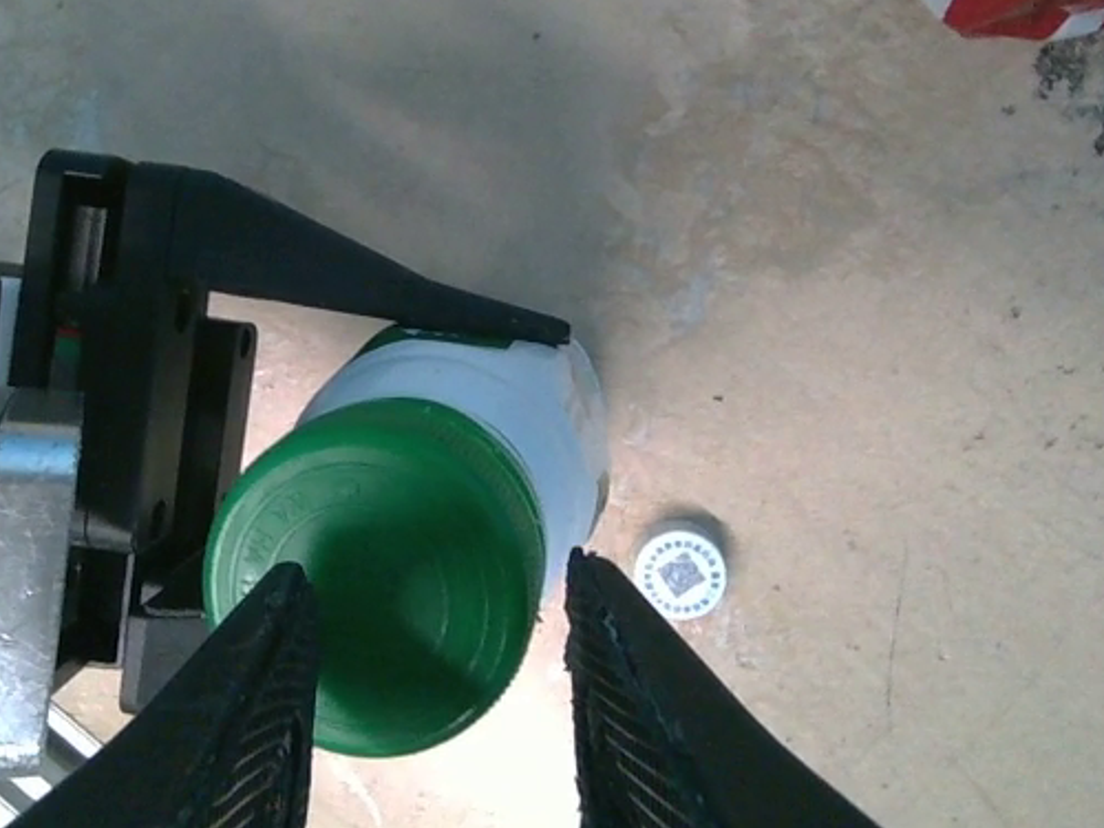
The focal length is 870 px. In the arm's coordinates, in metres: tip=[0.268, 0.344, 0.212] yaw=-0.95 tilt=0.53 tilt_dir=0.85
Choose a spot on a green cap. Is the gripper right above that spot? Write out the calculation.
Green cap: pixel (402, 508)
Spot straight below the gripper: (445, 601)
Gap right in the image ≈ -0.005 m
Gap up in the image ≈ 0.010 m
Image right, in the arm's axes = (cos(yaw), sin(yaw)) = (cos(-0.95), sin(-0.95)) = (0.582, -0.813)
Image up, in the arm's axes = (-sin(yaw), cos(yaw)) = (0.813, 0.582)
Move = gap right × image right + gap up × image up = -0.005 × (0.582, -0.813) + 0.010 × (0.813, 0.582) = (0.005, 0.010) m
New position = tip + move = (0.268, 0.344) + (0.005, 0.010) = (0.273, 0.354) m
Distance to move = √(0.005² + 0.010²) = 0.011 m
Lined up (within 0.02 m)? 0.011 < 0.02, so yes
